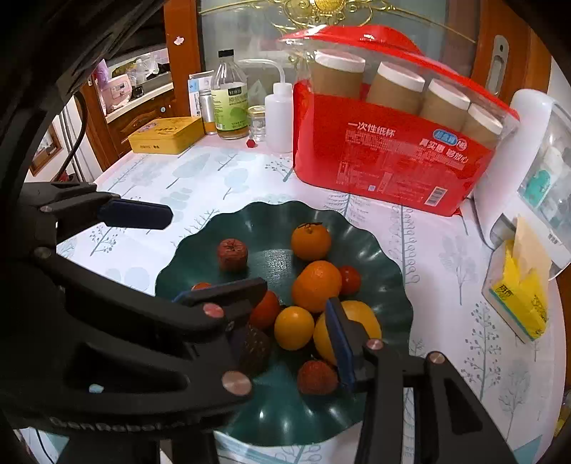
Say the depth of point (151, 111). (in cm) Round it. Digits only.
100

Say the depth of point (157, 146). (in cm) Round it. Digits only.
38

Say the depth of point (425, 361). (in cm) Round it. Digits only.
6

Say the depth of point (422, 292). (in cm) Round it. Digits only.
21

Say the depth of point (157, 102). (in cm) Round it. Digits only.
101

